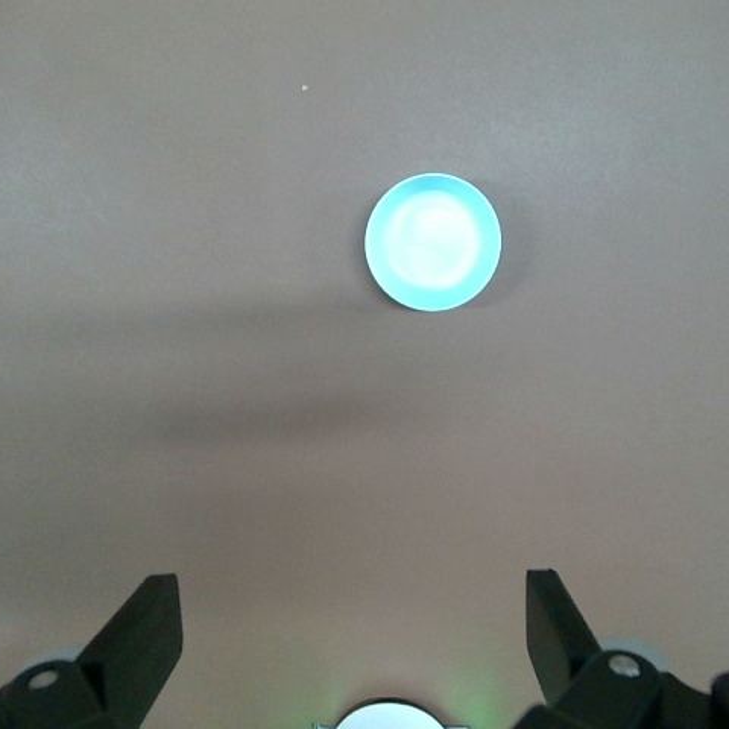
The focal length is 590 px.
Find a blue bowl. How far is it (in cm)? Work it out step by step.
Position in the image: (435, 227)
Edge pixels: (432, 173), (432, 310)
Size in the image = 310 − 173 = 137 px
True size ≈ 12.6 cm
Depth = focal length × true size / size in the image = 590 × 12.6 / 137 = 54.3 cm
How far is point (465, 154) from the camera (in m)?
0.545
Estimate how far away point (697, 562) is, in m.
0.634
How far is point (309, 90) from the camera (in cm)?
53.7
